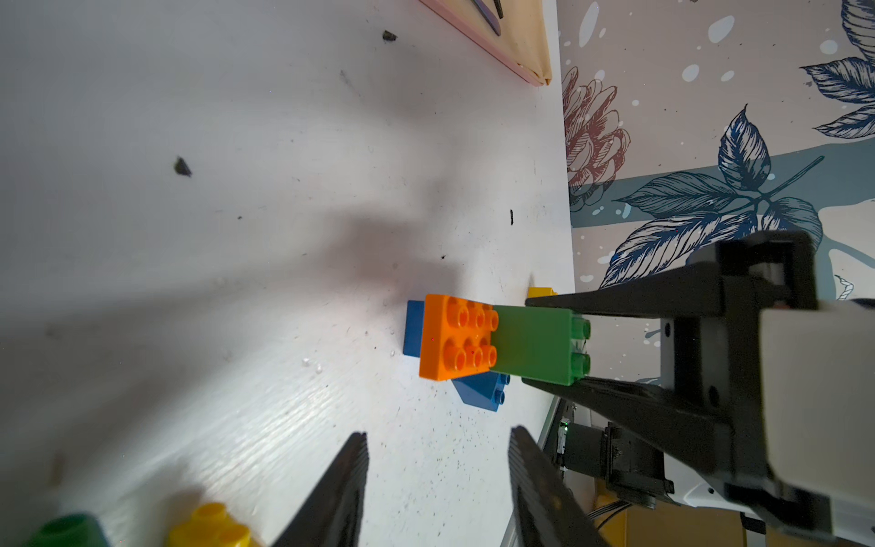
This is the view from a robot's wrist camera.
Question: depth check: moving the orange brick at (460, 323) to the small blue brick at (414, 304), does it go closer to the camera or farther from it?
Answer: farther

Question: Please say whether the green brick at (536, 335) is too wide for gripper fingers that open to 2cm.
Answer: yes

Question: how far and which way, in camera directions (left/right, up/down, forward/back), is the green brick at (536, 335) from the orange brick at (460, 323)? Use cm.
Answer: right by 3.7cm / down by 0.8cm / forward by 2.0cm

